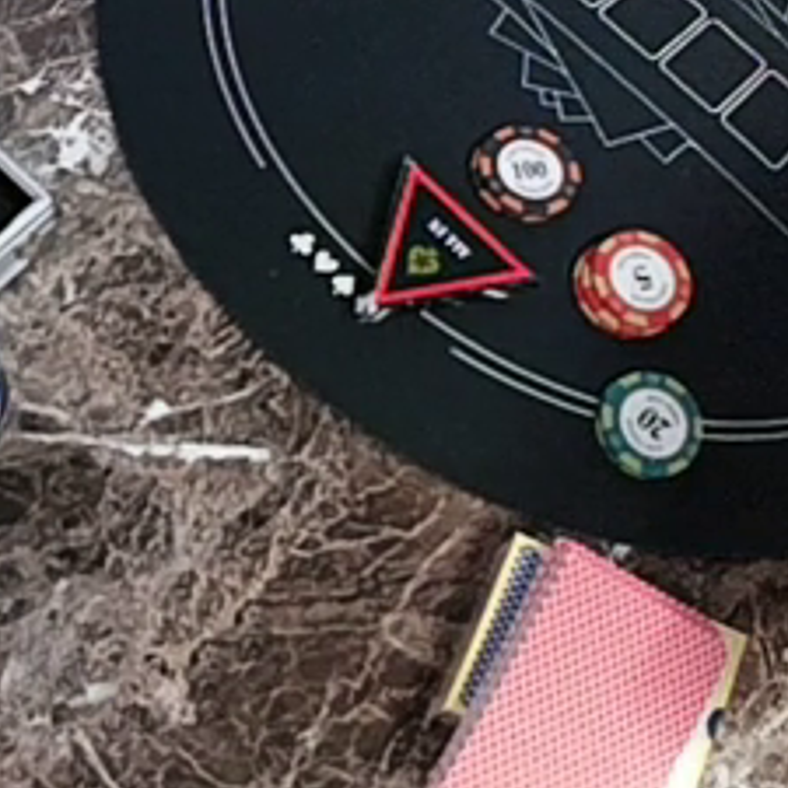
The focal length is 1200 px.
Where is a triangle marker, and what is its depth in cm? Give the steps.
Location: (443, 257)
Edge pixels: (391, 233), (521, 261)
Size in pixels = √((521 - 391)² + (261 - 233)²) = 133 px
Physical size ≈ 4.9 cm
Depth = focal length × physical size / size in pixels = 1200 × 4.9 / 133 = 44.2 cm
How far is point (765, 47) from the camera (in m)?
0.499
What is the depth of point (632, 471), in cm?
41.2
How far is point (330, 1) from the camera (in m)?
0.489
